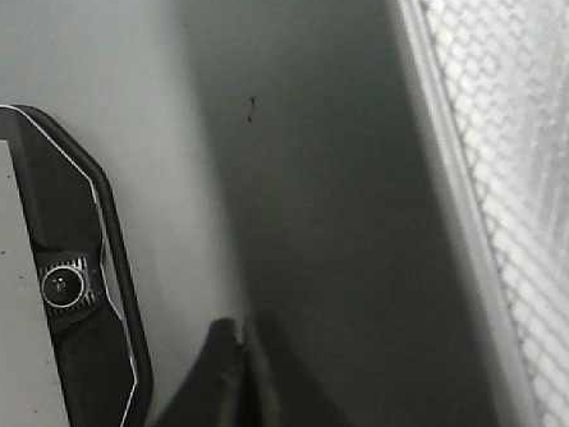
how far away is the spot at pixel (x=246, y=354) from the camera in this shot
10 cm
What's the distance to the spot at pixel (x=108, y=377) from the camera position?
87 cm
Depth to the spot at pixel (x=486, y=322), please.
23 cm
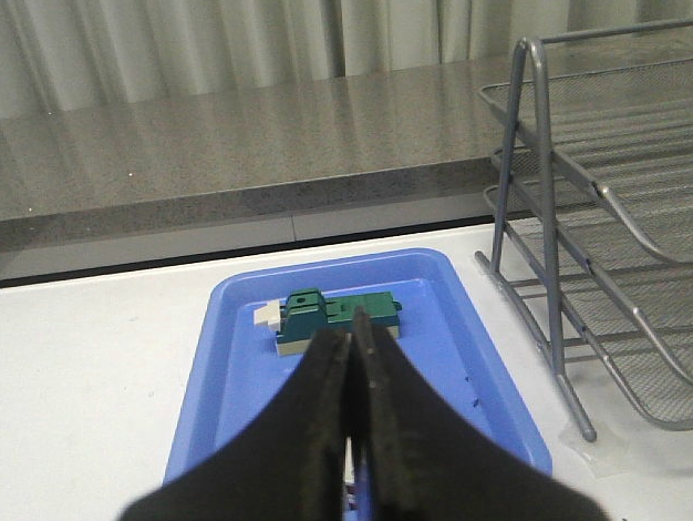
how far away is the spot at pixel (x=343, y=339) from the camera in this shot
11 cm
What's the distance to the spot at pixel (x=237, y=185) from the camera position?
69 cm
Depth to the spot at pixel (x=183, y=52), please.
118 cm
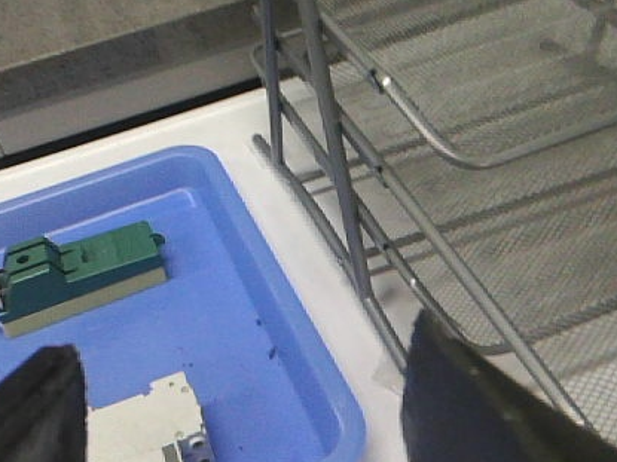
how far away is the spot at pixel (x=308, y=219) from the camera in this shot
57 cm
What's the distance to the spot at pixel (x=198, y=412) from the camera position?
40 cm
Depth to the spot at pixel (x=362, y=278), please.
48 cm
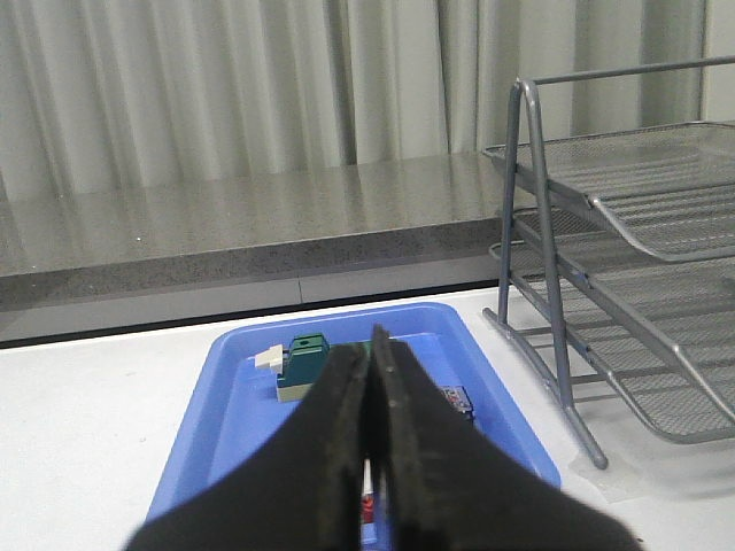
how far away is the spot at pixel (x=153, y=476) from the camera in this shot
45 cm
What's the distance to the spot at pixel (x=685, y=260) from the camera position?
35 cm
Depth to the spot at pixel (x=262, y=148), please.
130 cm
